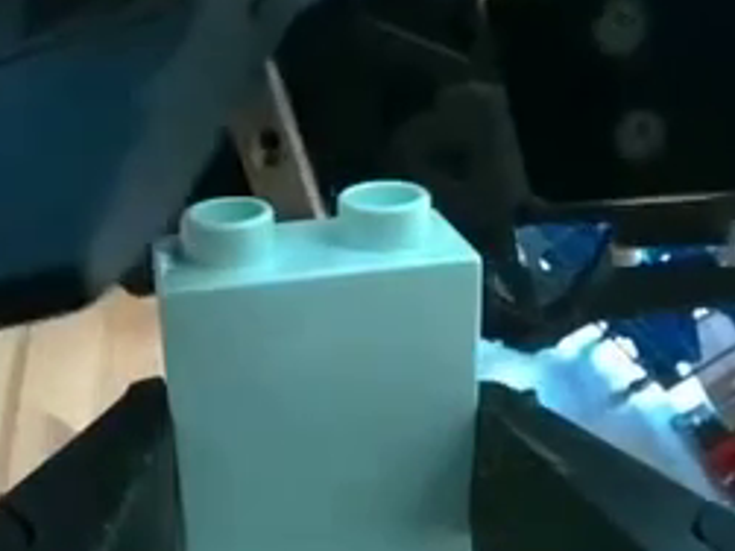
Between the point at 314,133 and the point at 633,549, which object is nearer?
the point at 633,549

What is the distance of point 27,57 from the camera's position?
9.4 centimetres

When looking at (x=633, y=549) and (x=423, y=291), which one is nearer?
(x=633, y=549)

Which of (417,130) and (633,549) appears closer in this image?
(633,549)

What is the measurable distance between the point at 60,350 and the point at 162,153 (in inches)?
17.50

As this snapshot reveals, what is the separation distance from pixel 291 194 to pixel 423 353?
0.174ft

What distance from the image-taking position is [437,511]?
105mm

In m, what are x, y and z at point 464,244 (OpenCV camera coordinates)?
(0.010, -0.003, 0.100)

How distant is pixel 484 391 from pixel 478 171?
0.172ft

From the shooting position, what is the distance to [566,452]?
0.09 metres

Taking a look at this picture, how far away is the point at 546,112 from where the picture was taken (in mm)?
159

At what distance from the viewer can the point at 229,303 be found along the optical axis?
0.303 ft

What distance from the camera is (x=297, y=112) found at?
14.6 centimetres

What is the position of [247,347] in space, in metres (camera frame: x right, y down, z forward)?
(-0.012, 0.007, 0.094)

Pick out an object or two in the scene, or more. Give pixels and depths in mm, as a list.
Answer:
- studs (385, 221): 99 mm
- pale blue-green building block (323, 388): 98 mm

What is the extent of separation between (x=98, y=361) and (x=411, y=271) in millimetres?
454

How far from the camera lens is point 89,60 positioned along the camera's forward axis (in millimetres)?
90

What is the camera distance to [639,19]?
0.483 ft
